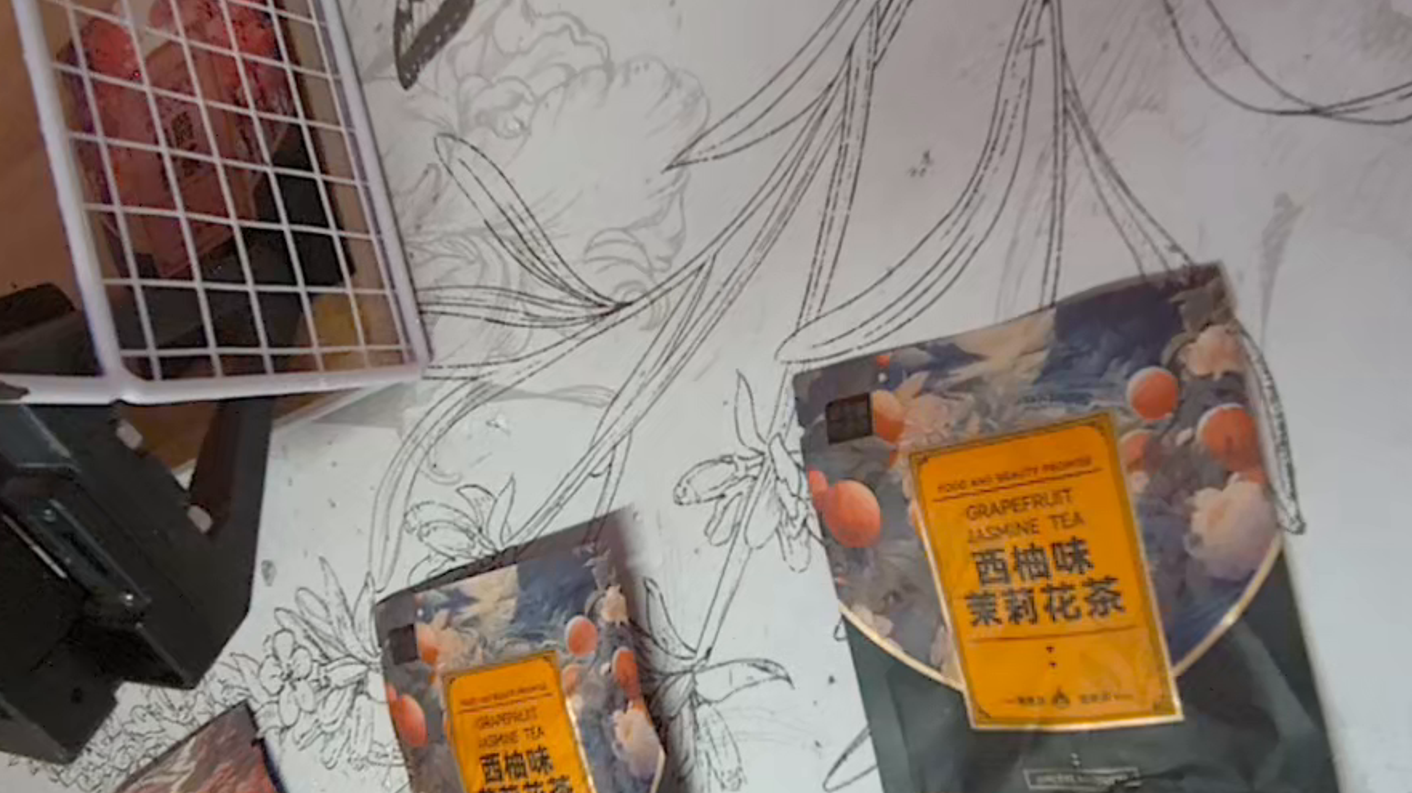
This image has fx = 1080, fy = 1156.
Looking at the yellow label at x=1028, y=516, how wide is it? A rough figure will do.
about 36 millimeters
